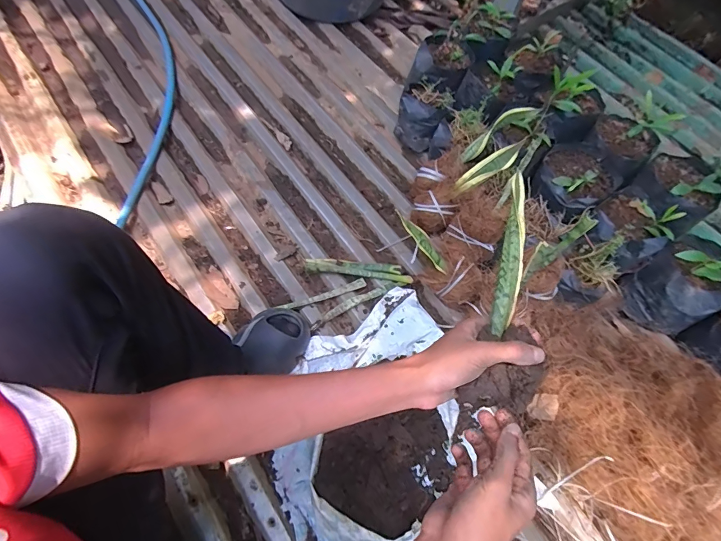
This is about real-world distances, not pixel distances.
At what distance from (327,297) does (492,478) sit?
52.1 centimetres

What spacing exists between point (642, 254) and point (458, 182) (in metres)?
0.388

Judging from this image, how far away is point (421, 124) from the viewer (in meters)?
0.913

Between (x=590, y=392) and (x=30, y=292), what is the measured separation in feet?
2.562

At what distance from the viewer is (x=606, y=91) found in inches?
44.52

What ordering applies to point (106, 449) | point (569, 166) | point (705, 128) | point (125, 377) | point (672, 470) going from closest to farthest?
point (106, 449), point (125, 377), point (672, 470), point (569, 166), point (705, 128)

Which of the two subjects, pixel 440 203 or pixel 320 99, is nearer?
pixel 440 203

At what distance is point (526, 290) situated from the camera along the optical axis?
0.718 meters

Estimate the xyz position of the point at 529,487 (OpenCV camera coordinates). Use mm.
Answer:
(149, 191, 340)

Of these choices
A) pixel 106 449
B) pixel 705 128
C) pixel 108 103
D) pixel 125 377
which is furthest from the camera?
pixel 705 128

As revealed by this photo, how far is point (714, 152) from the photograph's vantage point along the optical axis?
1047mm

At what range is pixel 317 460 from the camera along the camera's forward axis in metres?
0.608

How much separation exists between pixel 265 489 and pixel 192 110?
0.894 meters

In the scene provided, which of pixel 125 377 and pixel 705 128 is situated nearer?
pixel 125 377

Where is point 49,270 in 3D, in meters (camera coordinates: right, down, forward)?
(-0.236, 0.000, 0.293)

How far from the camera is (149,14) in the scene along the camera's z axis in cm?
117.4

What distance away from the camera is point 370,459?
0.646 meters

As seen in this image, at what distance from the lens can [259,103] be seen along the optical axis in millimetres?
1030

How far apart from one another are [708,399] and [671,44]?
3.923ft

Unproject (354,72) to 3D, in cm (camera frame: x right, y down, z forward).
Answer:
(-1.6, -58.1, 113.1)

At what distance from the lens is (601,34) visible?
1.248 m

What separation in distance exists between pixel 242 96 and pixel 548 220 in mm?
828

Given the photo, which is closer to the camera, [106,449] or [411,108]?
[106,449]
